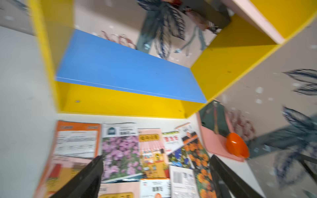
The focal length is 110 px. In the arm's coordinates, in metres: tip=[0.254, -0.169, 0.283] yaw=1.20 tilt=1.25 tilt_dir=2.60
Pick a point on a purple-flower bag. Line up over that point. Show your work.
Purple-flower bag: at (119, 154)
Going straight down, the gripper lands at: (106, 189)
Gap right in the image ~ 0.016 m
Gap up in the image ~ 0.078 m
Image right, in the arm's axes = (cos(yaw), sin(yaw)) = (cos(1.20), sin(1.20)) = (0.362, 0.932)
Image up, in the arm's axes = (-sin(yaw), cos(yaw)) = (-0.932, 0.362)
Move = gap right * image right + gap up * image up = 0.016 * (0.362, 0.932) + 0.078 * (-0.932, 0.362) = (-0.067, 0.043) m
Goal = tip + move = (0.254, -0.169) + (-0.067, 0.043) = (0.187, -0.126) m
Distance to move = sqrt((-0.067)**2 + 0.043**2) = 0.080 m
Already lined up (within 0.02 m)? 0.080 >= 0.02, so no
